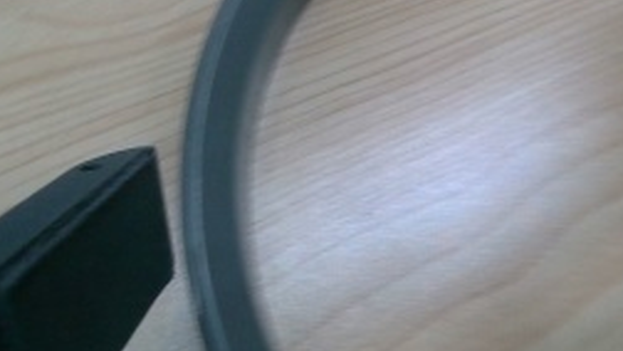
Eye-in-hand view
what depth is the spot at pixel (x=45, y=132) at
15.7 cm
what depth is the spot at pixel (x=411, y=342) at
13.2 cm
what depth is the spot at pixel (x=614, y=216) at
14.1 cm
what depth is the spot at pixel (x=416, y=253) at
14.0 cm
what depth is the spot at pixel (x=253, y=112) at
14.6 cm
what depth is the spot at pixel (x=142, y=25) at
16.8 cm
